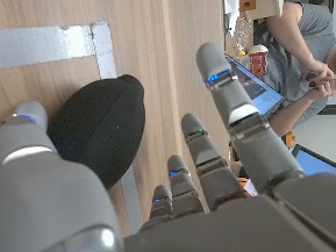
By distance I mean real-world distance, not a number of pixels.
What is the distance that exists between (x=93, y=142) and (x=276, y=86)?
135.6cm

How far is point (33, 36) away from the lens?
143 mm

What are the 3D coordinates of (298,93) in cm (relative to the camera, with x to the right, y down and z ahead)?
(62.5, -13.9, 141.3)

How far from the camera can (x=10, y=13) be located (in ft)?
0.43

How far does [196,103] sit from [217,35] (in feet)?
0.36

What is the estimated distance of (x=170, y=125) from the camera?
0.937ft

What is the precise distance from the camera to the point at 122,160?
0.15 metres

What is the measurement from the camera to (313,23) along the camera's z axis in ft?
4.39

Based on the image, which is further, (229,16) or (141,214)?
(229,16)

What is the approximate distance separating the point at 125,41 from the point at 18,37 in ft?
0.31

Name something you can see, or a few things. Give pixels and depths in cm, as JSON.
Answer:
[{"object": "air blower", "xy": [99, 126], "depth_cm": 13.0}]

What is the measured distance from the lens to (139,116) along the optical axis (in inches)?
6.13

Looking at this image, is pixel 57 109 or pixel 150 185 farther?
pixel 150 185

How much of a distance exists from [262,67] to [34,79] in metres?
0.82

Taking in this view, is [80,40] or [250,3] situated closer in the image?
[80,40]

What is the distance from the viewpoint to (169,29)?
0.28 metres

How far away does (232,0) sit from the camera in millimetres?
819

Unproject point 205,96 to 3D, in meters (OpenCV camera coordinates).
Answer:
(0.047, -0.035, 0.368)
